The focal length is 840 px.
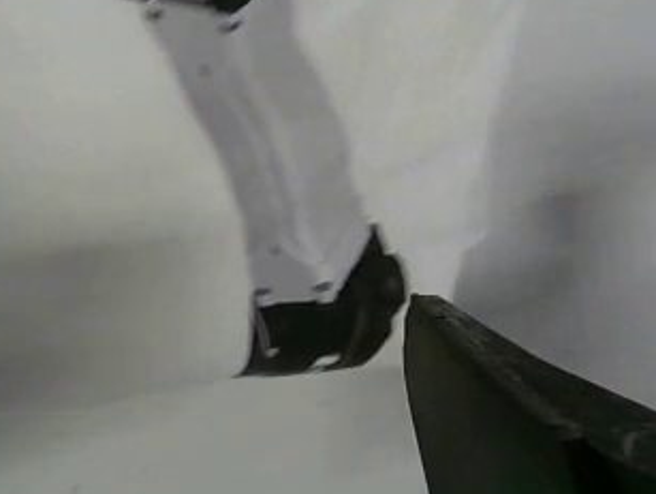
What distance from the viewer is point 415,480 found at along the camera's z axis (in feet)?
1.257

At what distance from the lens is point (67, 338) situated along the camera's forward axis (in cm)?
25.1

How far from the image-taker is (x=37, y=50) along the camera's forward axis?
217mm

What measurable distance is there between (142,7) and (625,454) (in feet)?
0.620

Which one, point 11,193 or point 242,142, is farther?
point 242,142

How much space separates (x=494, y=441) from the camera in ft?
0.353

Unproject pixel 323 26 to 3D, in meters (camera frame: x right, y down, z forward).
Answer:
(-0.002, -0.071, 0.270)

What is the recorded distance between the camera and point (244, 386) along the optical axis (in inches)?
11.94

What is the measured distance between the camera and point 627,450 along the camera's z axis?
85 millimetres

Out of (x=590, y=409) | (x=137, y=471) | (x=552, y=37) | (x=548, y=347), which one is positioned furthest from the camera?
(x=548, y=347)

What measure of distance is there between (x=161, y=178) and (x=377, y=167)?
0.280 ft

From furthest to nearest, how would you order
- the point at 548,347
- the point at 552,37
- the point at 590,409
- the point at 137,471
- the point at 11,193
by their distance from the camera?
the point at 548,347, the point at 552,37, the point at 137,471, the point at 11,193, the point at 590,409

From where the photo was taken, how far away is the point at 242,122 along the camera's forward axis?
0.264 m

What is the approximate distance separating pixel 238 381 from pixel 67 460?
6.6 centimetres

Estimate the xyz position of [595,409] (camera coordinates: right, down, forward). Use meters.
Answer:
(0.029, 0.018, 0.097)

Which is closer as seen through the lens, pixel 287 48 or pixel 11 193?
pixel 11 193

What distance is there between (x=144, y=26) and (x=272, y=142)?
59 mm

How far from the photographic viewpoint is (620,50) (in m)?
0.372

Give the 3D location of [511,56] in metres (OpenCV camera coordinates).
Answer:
(0.069, -0.073, 0.331)

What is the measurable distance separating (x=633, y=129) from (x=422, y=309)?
0.287 meters

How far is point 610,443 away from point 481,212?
269 millimetres

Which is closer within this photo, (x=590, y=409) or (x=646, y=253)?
(x=590, y=409)

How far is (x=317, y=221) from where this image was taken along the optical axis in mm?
289
